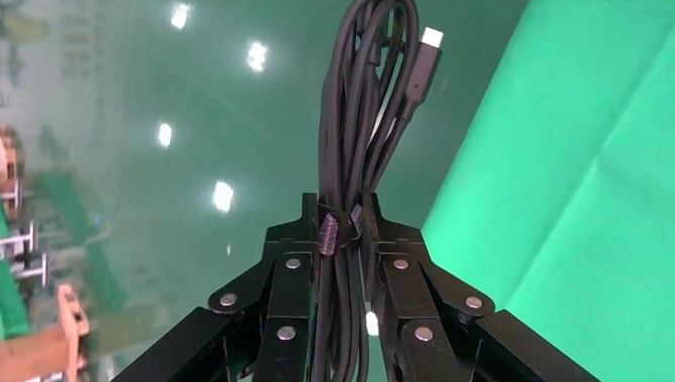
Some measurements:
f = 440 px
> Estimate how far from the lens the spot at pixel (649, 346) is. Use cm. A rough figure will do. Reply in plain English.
The distance from the camera to the spot at pixel (649, 346) is 38 cm.
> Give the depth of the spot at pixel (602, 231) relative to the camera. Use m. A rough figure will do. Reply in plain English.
The range from the camera to the spot at pixel (602, 231) is 0.39 m.
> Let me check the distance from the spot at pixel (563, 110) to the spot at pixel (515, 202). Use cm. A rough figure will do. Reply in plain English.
Going straight from the spot at pixel (563, 110) to the spot at pixel (515, 202) covers 10 cm.
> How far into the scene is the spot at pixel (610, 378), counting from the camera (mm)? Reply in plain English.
The spot at pixel (610, 378) is at a depth of 399 mm.
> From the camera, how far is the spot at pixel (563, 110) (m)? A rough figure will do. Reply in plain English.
The spot at pixel (563, 110) has a depth from the camera of 0.39 m.
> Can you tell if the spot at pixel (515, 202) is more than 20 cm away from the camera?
Yes.
